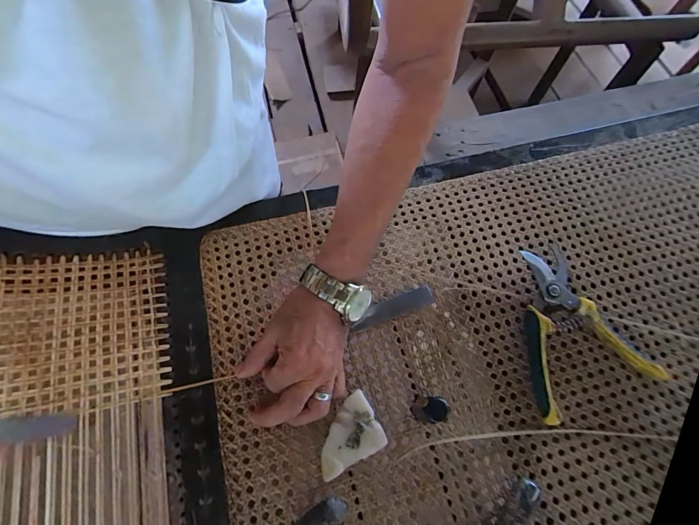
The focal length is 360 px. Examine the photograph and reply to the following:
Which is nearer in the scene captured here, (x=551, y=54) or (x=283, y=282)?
(x=283, y=282)

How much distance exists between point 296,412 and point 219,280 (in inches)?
7.24

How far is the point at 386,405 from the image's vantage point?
38.6cm

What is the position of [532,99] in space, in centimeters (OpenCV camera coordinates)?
(85.1, -75.9, 168.6)

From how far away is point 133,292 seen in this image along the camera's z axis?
42.1cm

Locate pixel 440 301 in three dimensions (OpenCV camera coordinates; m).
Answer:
(0.107, 0.045, 0.425)

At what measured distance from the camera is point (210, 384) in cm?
39.5

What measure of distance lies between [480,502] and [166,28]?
0.457 meters

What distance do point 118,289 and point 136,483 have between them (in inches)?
8.03

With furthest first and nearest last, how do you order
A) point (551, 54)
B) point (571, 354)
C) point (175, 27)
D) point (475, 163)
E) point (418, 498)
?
point (551, 54), point (475, 163), point (571, 354), point (418, 498), point (175, 27)

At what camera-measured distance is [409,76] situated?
1.047 feet

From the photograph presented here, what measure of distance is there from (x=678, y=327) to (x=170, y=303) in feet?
1.913

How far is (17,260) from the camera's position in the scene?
39.3 centimetres

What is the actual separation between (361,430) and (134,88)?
1.102ft

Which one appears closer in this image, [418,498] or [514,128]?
[418,498]

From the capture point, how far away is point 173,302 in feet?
1.396

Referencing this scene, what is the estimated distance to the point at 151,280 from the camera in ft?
1.419

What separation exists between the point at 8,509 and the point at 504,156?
2.122ft

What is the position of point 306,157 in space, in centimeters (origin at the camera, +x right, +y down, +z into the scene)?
(-17.2, -41.6, 143.5)

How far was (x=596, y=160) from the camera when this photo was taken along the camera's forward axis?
0.498 metres

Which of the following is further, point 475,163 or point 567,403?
point 475,163

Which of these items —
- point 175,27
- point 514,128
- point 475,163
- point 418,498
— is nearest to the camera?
point 175,27

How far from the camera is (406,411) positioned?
1.250 feet
